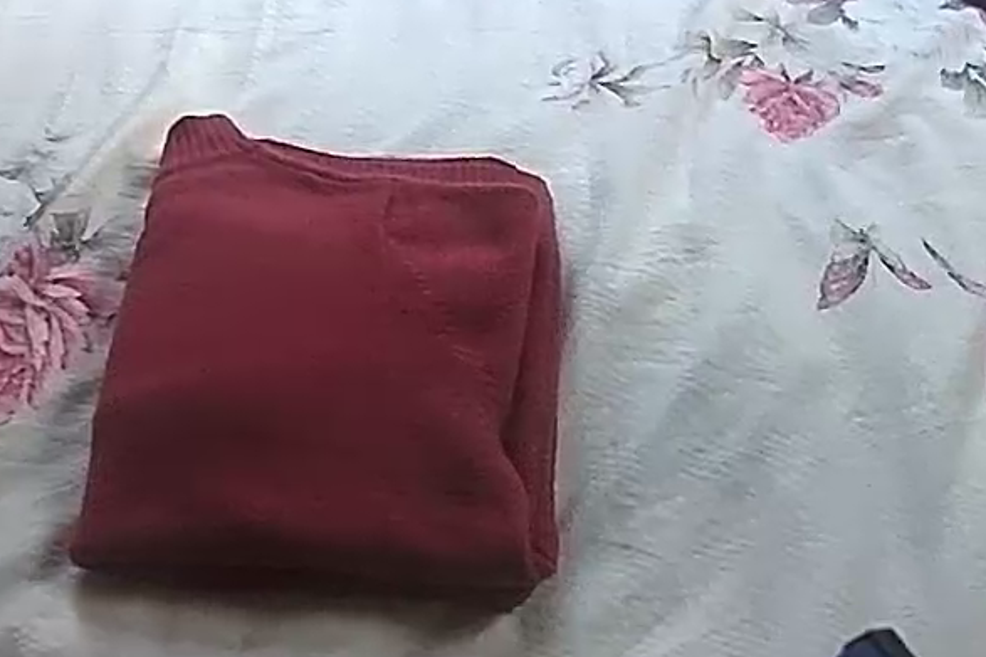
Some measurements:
For a 60 cm opening, is the red garment near x=328, y=387 narrow enough?
Answer: Yes.
What distance is the red garment near x=328, y=387 from the camera at?
Answer: 52.3 cm.
How much distance separates the camera from the flowered bed blanket near x=916, y=348?
Answer: 58.3 cm.
